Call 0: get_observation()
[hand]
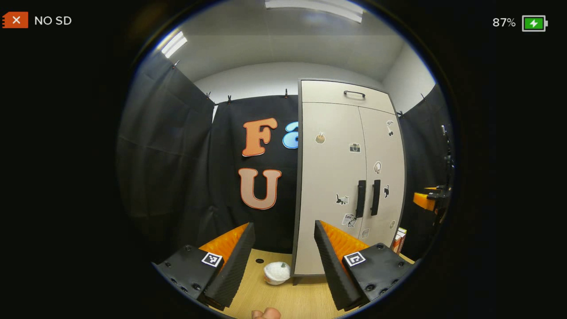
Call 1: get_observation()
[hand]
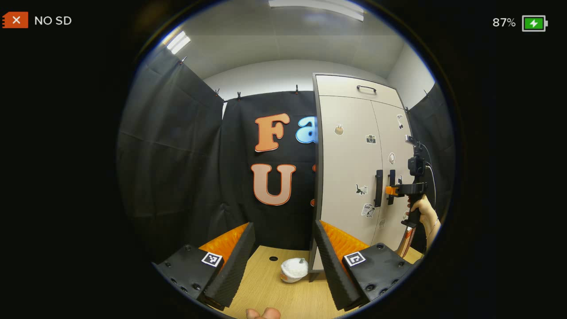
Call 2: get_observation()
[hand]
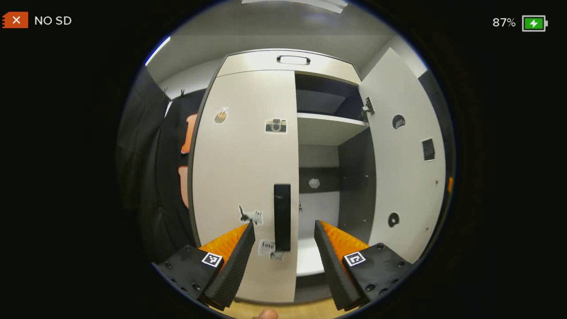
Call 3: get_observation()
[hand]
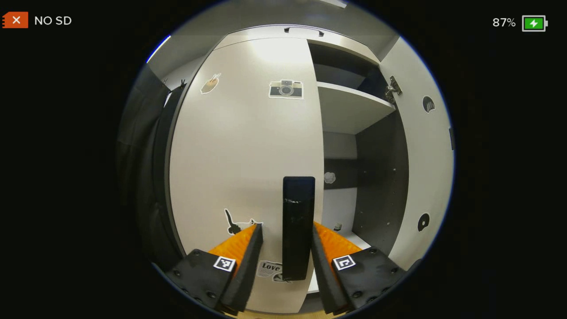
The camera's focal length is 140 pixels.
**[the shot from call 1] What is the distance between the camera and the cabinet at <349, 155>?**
47.0 cm or so.

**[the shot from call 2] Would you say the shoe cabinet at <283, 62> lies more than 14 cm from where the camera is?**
Yes

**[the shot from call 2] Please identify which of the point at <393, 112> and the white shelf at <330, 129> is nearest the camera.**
The point at <393, 112> is nearer.

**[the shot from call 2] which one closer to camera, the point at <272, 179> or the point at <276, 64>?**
That's the point at <272, 179>.

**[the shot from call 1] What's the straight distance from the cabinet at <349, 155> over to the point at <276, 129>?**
I'd say 73.2 cm.

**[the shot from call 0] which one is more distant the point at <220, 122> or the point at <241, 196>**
Looks like the point at <220, 122>.

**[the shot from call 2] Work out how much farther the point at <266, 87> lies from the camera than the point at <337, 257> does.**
Close to 24.4 cm.

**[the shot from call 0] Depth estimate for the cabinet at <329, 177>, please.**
Around 47.4 cm.

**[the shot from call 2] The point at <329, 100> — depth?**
Its depth is about 47.0 cm.

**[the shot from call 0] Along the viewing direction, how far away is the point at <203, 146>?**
Roughly 118.9 cm from the viewpoint.

